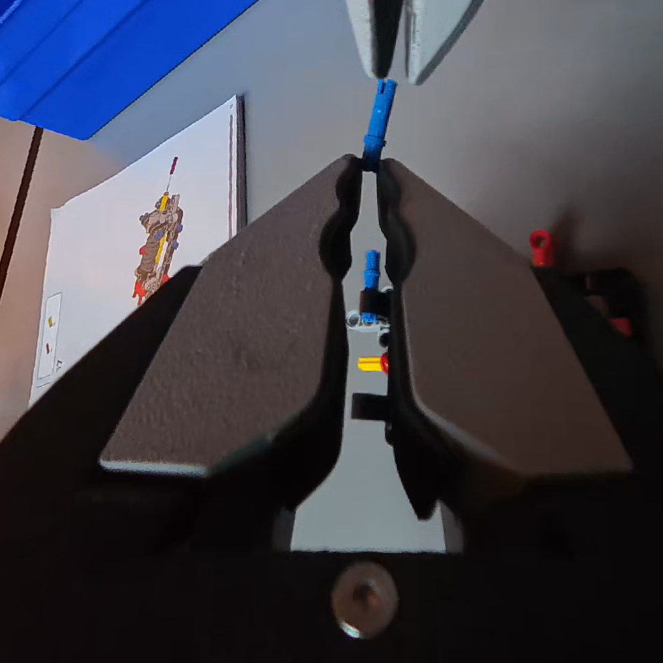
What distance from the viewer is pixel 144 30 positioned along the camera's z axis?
334 millimetres

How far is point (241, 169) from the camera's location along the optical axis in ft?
0.978

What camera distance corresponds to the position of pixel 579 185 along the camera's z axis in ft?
0.588

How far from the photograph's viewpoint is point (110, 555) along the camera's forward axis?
0.065 metres

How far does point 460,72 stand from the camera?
0.217 metres

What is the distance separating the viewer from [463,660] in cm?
5.3

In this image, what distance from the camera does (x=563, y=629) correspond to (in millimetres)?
53

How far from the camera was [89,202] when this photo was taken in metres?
0.394

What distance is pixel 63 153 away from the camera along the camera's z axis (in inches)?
18.09
